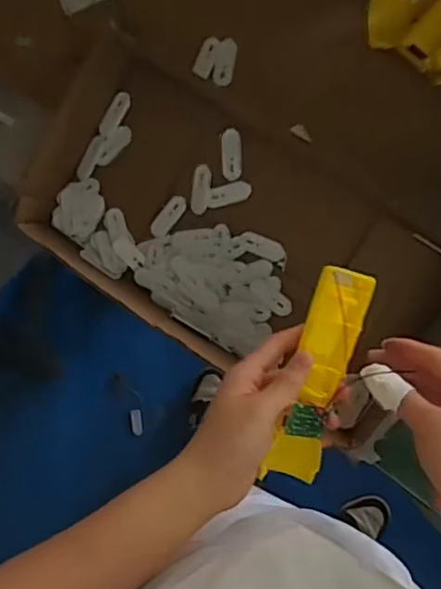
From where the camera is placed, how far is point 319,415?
448mm

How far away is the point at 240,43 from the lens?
707 millimetres

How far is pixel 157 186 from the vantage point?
67.9 centimetres

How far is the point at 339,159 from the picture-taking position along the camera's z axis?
672mm

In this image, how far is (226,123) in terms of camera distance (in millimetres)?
663

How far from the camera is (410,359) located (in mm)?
472

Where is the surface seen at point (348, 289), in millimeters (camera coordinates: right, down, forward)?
(92, -2, 453)

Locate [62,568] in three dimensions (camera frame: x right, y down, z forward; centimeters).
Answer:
(-9.8, 16.9, 35.4)

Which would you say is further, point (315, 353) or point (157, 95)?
point (157, 95)

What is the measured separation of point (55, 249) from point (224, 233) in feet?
0.586

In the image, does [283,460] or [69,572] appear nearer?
[69,572]

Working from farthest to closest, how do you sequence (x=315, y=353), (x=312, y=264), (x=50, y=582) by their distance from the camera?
1. (x=312, y=264)
2. (x=315, y=353)
3. (x=50, y=582)

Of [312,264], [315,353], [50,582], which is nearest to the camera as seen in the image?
[50,582]

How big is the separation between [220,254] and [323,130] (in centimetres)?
16.7

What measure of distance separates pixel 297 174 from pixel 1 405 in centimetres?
114.5

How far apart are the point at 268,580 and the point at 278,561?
1.08 inches

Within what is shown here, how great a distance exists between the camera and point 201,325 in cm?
65.3

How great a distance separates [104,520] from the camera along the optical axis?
369 mm

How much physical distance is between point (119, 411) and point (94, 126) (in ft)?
2.976

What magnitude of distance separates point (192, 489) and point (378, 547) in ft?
0.689

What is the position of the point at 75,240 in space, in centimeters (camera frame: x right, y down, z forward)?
(-16.2, -5.9, 68.5)

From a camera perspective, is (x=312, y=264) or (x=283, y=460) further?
(x=312, y=264)

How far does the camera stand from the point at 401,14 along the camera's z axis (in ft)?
2.224
